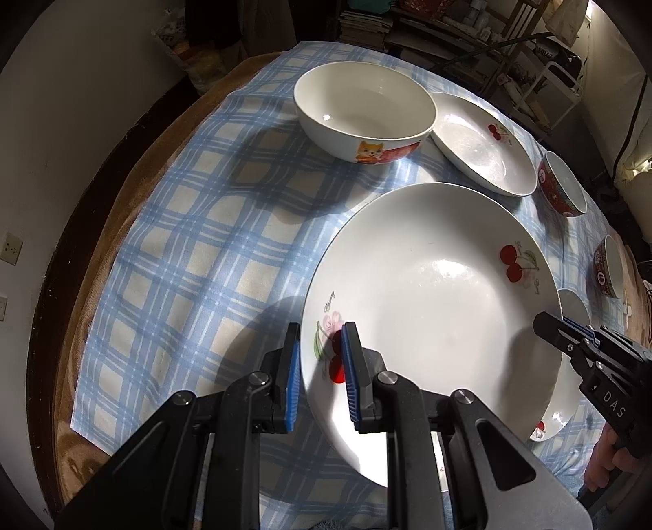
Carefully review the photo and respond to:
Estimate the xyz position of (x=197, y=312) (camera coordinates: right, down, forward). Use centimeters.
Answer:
(-9.8, 3.7, 17.8)

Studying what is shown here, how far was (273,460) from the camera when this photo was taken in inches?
5.94

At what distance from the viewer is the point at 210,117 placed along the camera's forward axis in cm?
26.2

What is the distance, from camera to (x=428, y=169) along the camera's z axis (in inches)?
9.27

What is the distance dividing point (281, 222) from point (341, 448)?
0.17m

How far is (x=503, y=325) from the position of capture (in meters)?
0.15

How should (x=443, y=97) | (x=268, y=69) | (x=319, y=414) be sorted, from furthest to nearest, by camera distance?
1. (x=268, y=69)
2. (x=443, y=97)
3. (x=319, y=414)

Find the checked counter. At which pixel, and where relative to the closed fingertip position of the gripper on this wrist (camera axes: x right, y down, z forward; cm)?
[195,244], offset (-11.2, -5.3, 7.2)

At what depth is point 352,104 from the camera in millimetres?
236

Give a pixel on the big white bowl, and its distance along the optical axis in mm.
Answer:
[362,109], 241 mm

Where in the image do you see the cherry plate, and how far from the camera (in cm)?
(431, 309), 14.7 cm

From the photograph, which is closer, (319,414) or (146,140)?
(319,414)

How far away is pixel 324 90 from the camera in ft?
0.71

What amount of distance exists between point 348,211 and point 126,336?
237 millimetres

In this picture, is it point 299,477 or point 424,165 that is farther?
point 424,165

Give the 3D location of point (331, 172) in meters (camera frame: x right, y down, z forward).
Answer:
(0.008, -0.089, 0.230)

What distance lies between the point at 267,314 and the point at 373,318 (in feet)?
0.27

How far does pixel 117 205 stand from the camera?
1.008ft

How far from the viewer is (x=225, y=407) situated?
0.06m

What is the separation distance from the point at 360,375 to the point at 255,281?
0.13 metres
